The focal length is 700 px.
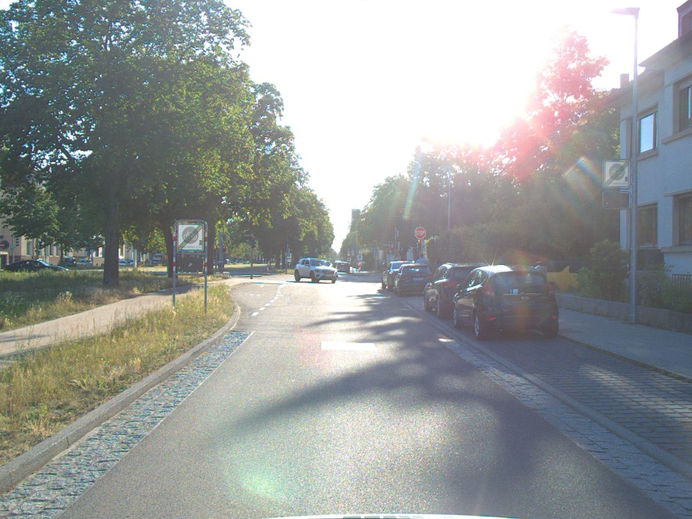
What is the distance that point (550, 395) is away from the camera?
336 inches

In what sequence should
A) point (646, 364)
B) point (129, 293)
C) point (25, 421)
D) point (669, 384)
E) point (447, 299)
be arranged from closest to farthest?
point (25, 421) → point (669, 384) → point (646, 364) → point (447, 299) → point (129, 293)

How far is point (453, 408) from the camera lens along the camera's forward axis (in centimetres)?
759

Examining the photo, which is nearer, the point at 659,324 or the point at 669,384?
the point at 669,384

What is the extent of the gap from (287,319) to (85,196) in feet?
32.2

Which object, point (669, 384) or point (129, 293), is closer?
point (669, 384)

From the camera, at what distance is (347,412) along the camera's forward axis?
24.1ft

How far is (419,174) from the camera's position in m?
50.1

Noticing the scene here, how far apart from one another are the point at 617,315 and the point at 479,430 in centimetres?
1245

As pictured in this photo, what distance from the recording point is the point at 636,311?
16.3 meters

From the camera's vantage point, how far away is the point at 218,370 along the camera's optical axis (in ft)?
33.1

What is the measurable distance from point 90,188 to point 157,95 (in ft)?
16.4

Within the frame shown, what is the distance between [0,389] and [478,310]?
9.56 metres

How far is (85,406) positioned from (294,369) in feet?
11.3

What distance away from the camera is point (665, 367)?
394 inches

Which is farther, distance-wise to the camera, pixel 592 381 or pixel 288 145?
pixel 288 145

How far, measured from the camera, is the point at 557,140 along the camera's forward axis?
33230 mm

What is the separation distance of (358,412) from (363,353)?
4.67 metres

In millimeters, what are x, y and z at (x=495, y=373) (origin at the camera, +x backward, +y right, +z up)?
(-10278, 2208, -1604)

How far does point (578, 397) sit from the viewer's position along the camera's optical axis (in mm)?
8303

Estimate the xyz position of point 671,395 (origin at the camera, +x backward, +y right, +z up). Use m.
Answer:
(-8.26, 3.88, -1.55)

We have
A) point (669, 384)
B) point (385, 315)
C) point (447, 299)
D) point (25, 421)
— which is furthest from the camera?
point (385, 315)

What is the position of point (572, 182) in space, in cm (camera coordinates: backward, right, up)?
(-2849, 931, 301)
